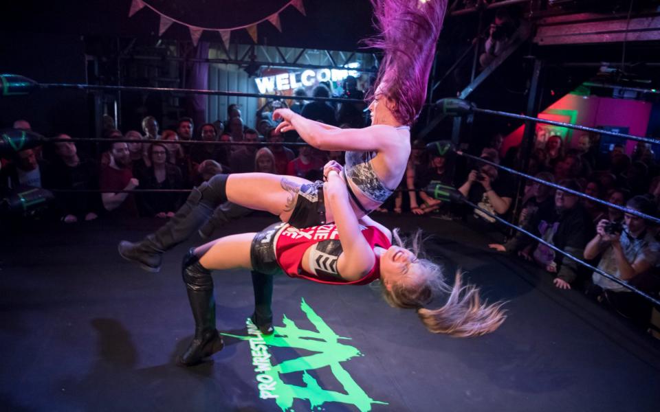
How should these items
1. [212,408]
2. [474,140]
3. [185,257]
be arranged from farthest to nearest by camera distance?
[474,140] → [185,257] → [212,408]

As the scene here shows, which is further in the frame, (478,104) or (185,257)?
(478,104)

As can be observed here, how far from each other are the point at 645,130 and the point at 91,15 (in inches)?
310

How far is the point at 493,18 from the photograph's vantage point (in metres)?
3.96

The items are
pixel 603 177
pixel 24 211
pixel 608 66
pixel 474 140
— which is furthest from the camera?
pixel 474 140

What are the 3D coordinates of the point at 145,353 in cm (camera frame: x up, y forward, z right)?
(-54, 172, -68)

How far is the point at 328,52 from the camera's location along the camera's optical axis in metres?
5.59

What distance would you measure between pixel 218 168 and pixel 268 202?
56.6 inches

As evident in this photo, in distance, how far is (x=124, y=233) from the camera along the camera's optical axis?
9.34 ft

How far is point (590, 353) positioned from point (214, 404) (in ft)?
4.92

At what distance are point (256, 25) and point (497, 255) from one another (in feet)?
8.79

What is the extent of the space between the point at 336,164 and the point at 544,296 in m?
1.46

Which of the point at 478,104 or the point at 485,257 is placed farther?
the point at 478,104

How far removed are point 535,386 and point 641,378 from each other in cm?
44

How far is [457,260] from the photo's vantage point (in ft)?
9.27

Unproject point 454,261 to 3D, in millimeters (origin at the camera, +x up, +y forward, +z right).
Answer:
(-335, 2803, 746)

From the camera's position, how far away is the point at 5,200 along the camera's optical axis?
2094 millimetres

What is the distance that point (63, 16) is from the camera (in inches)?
143

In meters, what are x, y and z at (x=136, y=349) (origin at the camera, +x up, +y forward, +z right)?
(-0.53, 1.74, -0.72)

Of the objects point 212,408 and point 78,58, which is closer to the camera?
point 212,408

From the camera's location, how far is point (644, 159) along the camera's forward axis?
202 inches

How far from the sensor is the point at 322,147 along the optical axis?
4.96ft

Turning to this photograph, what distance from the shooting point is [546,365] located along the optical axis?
182cm
